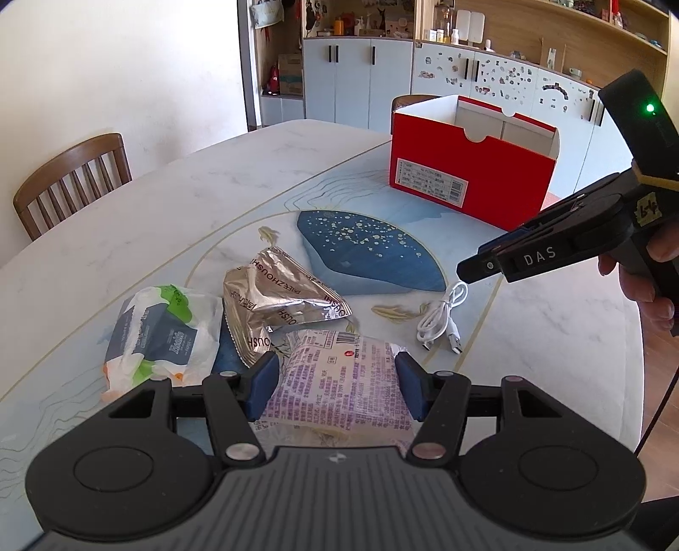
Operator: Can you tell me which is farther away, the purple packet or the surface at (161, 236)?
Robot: The surface at (161, 236).
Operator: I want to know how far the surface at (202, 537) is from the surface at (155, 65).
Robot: ~130.1 cm.
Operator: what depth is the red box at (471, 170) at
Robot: ~33.6 cm.
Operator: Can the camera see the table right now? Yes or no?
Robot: Yes.
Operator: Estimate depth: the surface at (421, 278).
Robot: ~28.8 cm.
